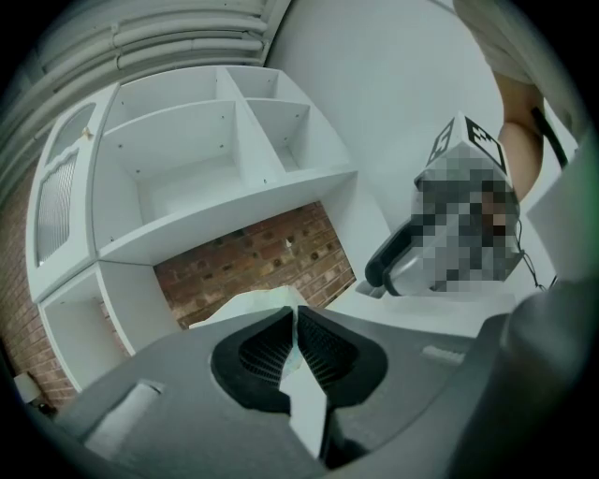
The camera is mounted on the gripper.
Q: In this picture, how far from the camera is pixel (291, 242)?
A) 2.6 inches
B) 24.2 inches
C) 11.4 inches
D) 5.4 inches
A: B)
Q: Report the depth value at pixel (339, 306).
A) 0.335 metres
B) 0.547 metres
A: B)
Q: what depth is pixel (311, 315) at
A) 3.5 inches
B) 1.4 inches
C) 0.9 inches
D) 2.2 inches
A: A)
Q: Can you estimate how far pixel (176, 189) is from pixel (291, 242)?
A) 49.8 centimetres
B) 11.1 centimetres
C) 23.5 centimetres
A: A)
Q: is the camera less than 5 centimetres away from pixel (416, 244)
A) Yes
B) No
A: B)
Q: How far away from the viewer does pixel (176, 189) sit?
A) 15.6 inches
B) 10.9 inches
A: A)
